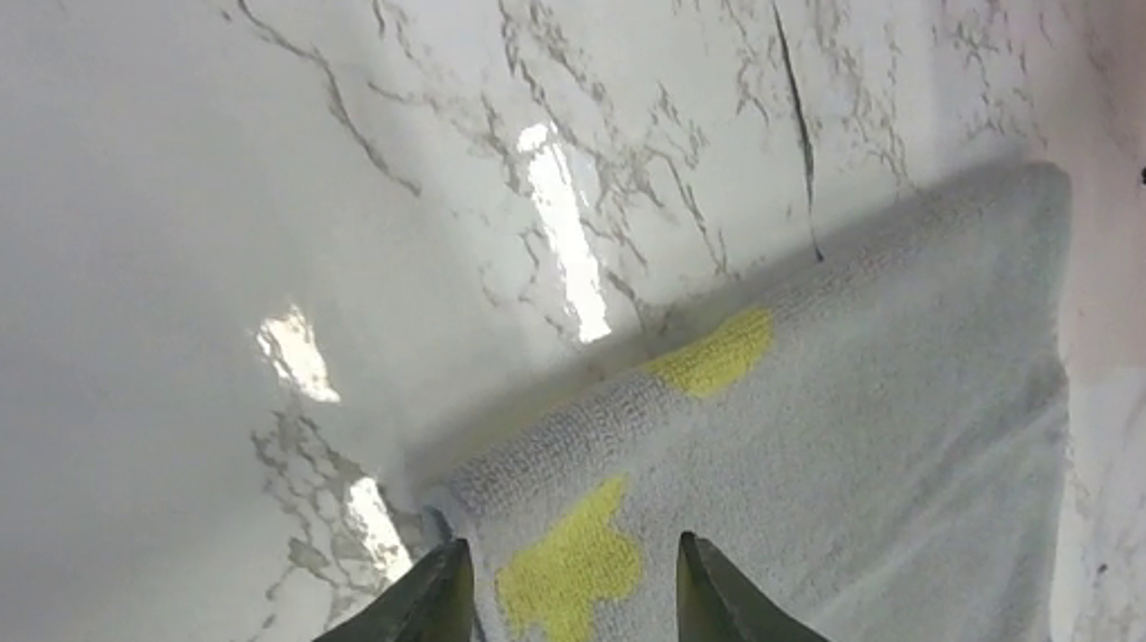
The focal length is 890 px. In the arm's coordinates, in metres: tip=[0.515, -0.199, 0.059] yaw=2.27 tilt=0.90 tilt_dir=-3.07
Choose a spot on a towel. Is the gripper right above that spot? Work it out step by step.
Towel: at (859, 432)
Going straight down, the gripper lands at: (452, 505)
Error right in the image ≈ 0.141 m
Error up in the image ≈ -0.001 m
Image right, in the arm's axes = (cos(yaw), sin(yaw)) = (cos(2.27), sin(2.27)) = (-0.644, 0.765)
Image up, in the arm's axes = (-sin(yaw), cos(yaw)) = (-0.765, -0.644)
Move = error right × image right + error up × image up = 0.141 × (-0.644, 0.765) + (-0.001) × (-0.765, -0.644) = (-0.090, 0.109) m
Goal = tip + move = (0.515, -0.199) + (-0.090, 0.109) = (0.425, -0.090) m
Length of the move = √((-0.090)² + 0.109²) = 0.141 m
Lined up (within 0.02 m)? 0.141 ≥ 0.02, so no
